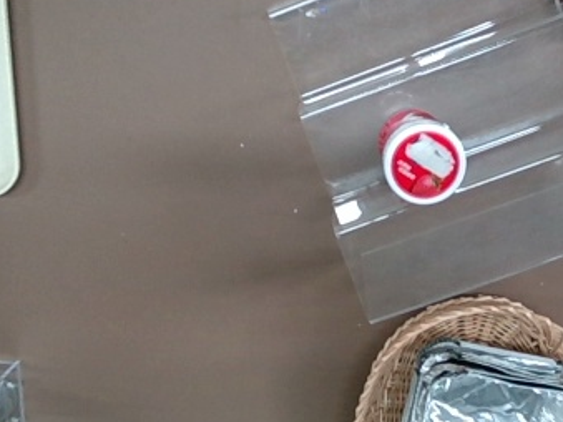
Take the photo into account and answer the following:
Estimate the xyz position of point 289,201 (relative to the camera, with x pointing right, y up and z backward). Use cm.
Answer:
(0.8, 0.8, -60.6)

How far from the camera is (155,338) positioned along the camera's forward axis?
0.65m

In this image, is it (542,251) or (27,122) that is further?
(27,122)

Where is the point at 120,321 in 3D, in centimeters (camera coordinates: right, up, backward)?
(-15.2, -10.6, -65.1)

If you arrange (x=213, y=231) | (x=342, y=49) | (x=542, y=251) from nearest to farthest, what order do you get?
(x=542, y=251) → (x=342, y=49) → (x=213, y=231)

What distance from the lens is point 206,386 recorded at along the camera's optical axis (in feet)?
2.17

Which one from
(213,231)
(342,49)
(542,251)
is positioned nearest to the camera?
(542,251)

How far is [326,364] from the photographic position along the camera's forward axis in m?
0.65

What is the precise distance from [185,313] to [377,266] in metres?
0.21

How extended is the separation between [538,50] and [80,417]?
0.56 m

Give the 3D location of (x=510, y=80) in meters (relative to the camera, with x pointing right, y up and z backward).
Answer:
(0.200, 0.115, -0.560)

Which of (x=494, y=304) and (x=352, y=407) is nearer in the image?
(x=494, y=304)

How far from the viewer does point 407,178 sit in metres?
0.42

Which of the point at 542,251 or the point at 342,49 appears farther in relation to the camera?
the point at 342,49

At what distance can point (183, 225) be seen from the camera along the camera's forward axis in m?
0.62

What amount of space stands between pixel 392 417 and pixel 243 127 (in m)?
0.31

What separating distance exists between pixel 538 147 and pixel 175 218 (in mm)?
335

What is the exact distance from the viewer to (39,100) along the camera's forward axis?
23.51 inches

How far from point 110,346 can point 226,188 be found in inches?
7.75

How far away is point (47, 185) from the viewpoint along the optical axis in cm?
61.8

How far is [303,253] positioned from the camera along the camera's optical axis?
619mm

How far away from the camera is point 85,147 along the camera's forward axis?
1.989 ft

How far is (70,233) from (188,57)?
19.5cm
